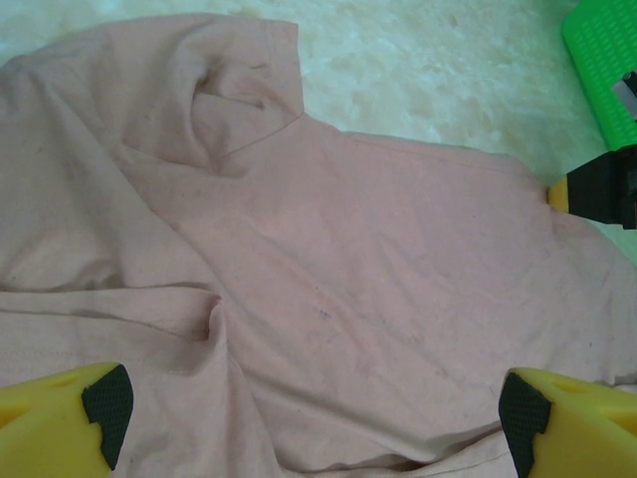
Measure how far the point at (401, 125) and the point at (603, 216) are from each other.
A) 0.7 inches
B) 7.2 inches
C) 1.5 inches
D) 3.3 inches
B
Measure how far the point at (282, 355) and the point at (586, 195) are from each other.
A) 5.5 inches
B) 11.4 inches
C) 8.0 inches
B
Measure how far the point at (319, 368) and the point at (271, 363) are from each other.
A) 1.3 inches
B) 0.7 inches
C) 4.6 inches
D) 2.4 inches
A
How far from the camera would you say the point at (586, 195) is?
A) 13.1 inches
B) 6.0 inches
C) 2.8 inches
A
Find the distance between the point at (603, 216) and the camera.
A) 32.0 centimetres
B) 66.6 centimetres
A
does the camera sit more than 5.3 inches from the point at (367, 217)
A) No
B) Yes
B
